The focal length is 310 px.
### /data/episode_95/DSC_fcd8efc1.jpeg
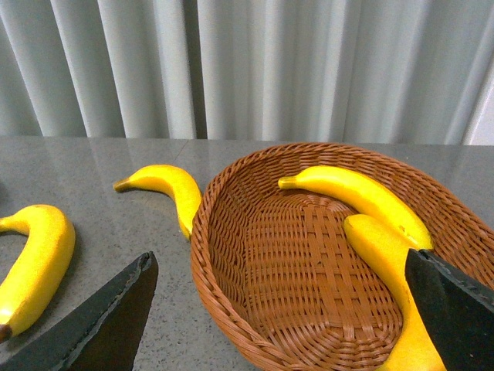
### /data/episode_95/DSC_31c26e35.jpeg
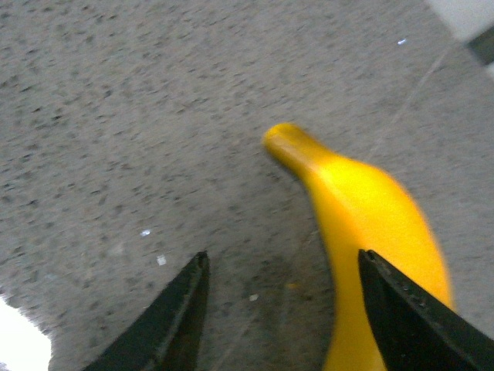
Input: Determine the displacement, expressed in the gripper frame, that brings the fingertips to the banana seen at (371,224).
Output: Right: 3.7 cm; up: 0.2 cm; forward: 1.5 cm.
